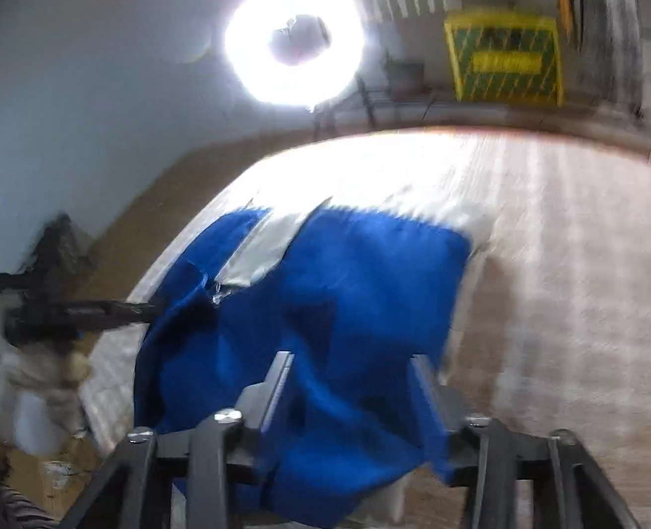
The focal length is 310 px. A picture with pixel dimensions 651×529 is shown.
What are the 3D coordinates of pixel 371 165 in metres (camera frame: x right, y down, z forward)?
(0.059, -0.131, 0.387)

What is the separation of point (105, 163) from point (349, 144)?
2.14m

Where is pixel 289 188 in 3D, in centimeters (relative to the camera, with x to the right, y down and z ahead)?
(-5.4, -11.0, 43.4)

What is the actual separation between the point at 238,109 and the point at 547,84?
1.91 m

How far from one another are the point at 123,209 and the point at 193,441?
2471 millimetres

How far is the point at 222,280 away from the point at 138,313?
0.09m

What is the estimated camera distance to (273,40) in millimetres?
524

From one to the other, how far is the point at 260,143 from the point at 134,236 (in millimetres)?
961

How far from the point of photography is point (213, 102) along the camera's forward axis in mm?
1956

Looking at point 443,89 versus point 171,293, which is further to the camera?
point 443,89

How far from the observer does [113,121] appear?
1.64 metres

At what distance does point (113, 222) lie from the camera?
1.92 metres

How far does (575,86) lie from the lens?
0.55 m

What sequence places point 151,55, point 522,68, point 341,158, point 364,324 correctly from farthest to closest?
1. point 151,55
2. point 522,68
3. point 341,158
4. point 364,324

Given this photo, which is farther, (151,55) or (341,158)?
(151,55)

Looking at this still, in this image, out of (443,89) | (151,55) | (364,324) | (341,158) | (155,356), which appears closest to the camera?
(364,324)

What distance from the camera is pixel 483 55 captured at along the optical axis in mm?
636

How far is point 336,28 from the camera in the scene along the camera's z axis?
0.51 m

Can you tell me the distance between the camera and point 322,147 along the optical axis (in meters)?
0.53

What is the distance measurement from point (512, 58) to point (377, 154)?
0.64 meters

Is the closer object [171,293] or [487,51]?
[171,293]

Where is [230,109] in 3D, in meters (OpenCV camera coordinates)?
(-0.695, -1.117, 1.929)

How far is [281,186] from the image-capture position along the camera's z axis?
1.487ft
